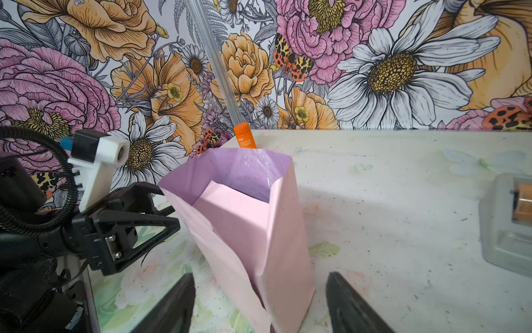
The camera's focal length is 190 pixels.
Estimate the left/right move needed to align the gripper with the gift box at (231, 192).

1.4 in to the left.

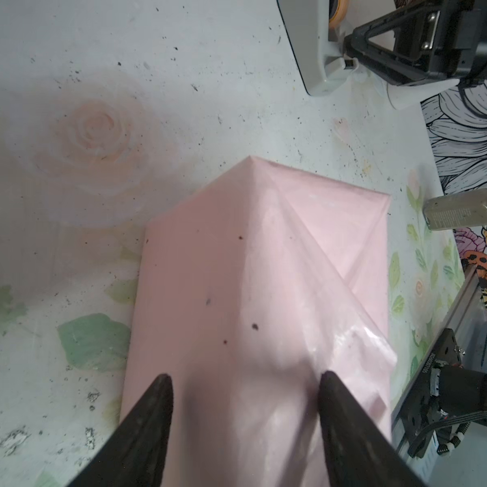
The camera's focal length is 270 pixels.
Estimate the left/right move needed to align the gripper with the pink paper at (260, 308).

0.2 in to the right.

